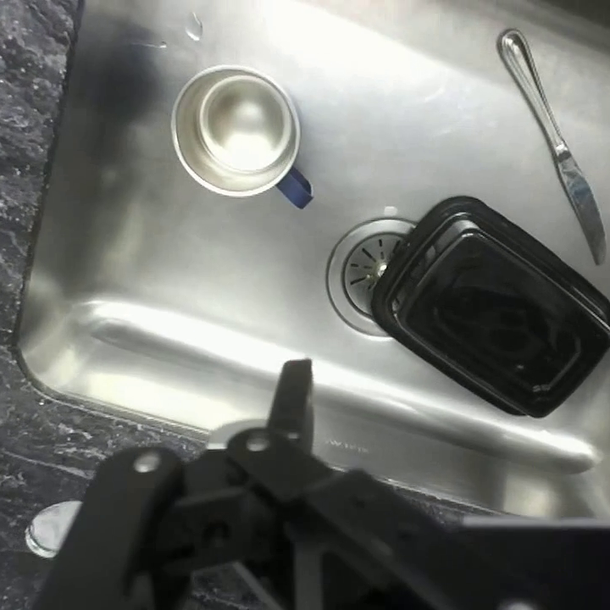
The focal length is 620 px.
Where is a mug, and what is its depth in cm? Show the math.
Location: (233, 115)
Opposite edges: (234, 197), (257, 71)
Size in the image = sqrt((257 - 234)^2 + (197 - 71)^2) = 128 px
Real size: about 10.0 cm
Distance from the camera = focal length * real size / size in the image = 620 * 10.0 / 128 = 48.4 cm
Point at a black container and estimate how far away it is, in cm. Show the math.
Location: (482, 302)
Opposite edges: (402, 244), (587, 375)
Size in the image = sqrt((587 - 402)^2 + (375 - 244)^2) = 227 px
Real size: about 21.2 cm
Distance from the camera = focal length * real size / size in the image = 620 * 21.2 / 227 = 57.9 cm
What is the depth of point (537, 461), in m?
0.632
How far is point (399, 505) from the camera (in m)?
0.091
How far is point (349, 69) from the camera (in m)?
0.511
